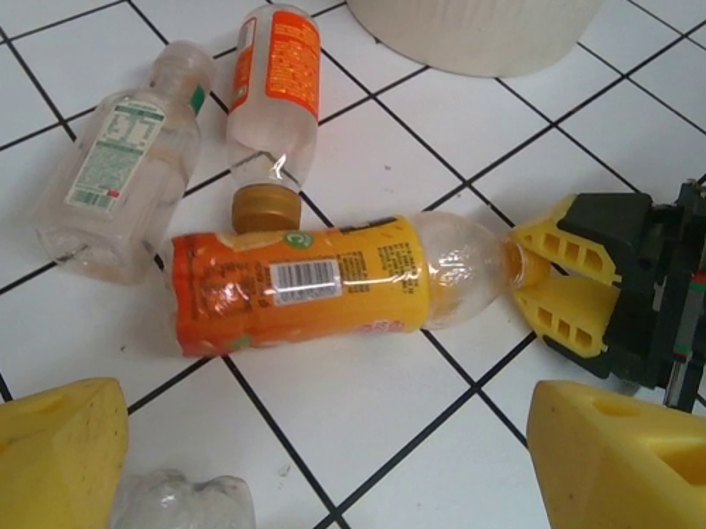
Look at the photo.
The lateral move that lines the hand up with the orange bottle located at column 310, row 286 is 0.007 m left.
The camera is separated from the orange-labelled bottle located at column 273, row 90 by 0.336 m.
To line the gripper up with the orange-labelled bottle located at column 273, row 90, it needs to move 0.031 m left.
